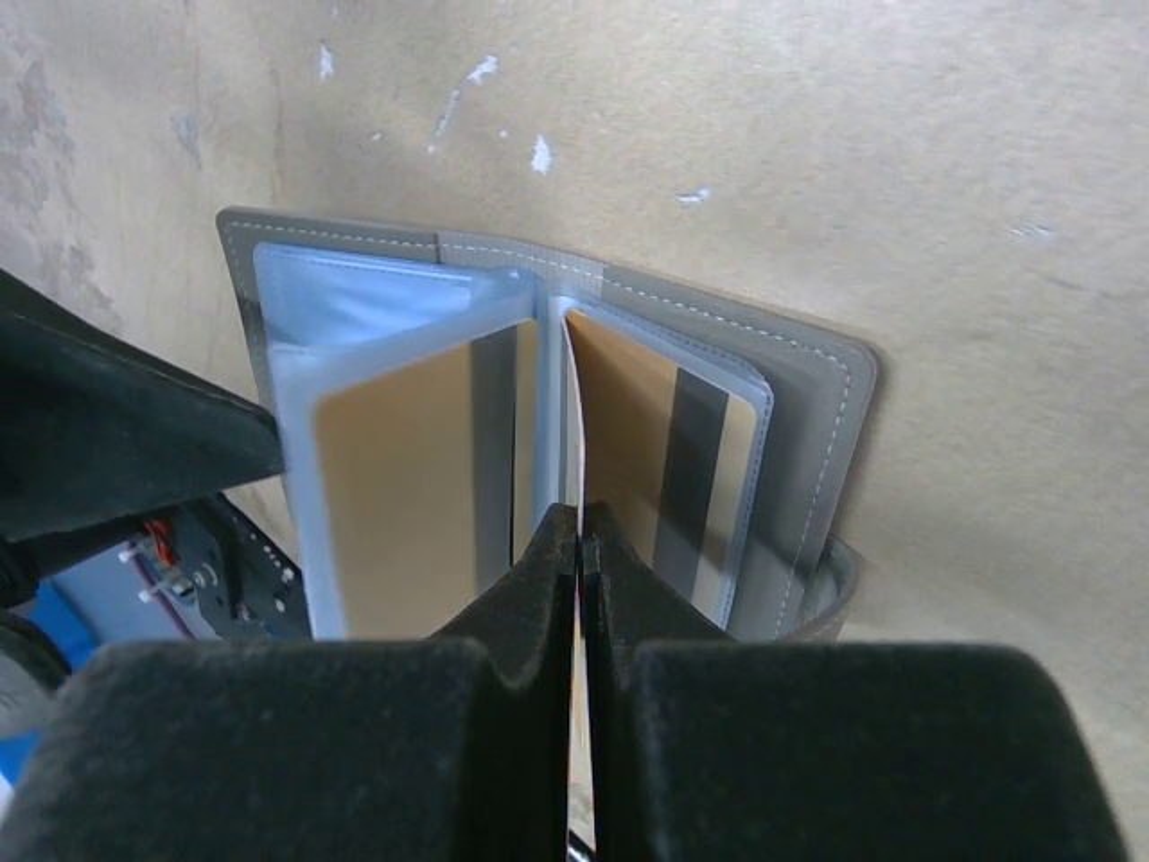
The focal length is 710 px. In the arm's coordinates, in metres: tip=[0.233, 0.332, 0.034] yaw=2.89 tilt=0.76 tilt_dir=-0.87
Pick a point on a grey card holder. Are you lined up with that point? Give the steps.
Grey card holder: pixel (796, 582)
Going straight down, the gripper lands at: (624, 483)
Gap right in the image ≈ 0.041 m
Gap up in the image ≈ -0.011 m
Image right, in the arm's axes = (cos(yaw), sin(yaw)) = (cos(2.89), sin(2.89)) = (-0.969, 0.249)
Image up, in the arm's axes = (-sin(yaw), cos(yaw)) = (-0.249, -0.969)
Move = gap right × image right + gap up × image up = 0.041 × (-0.969, 0.249) + (-0.011) × (-0.249, -0.969) = (-0.037, 0.021) m
Target = tip + move = (0.233, 0.332) + (-0.037, 0.021) = (0.196, 0.353) m
Length of the move = √((-0.037)² + 0.021²) = 0.043 m
Lined up (within 0.02 m)? 0.043 ≥ 0.02, so no
